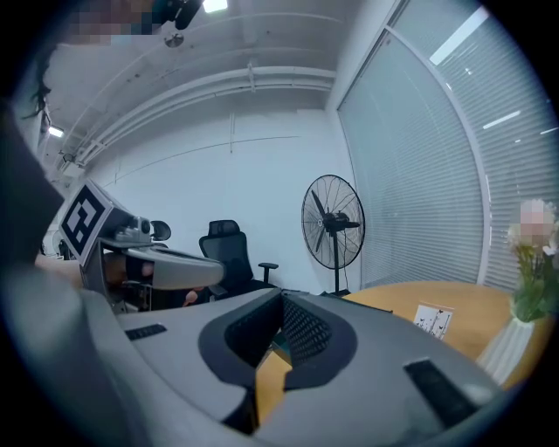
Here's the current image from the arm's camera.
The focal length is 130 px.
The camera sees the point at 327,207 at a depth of 1.10 m.
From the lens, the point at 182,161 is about 1.52 m away.
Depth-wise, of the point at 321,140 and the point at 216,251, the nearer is the point at 216,251.
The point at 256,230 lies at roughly 1.56 m from the camera.
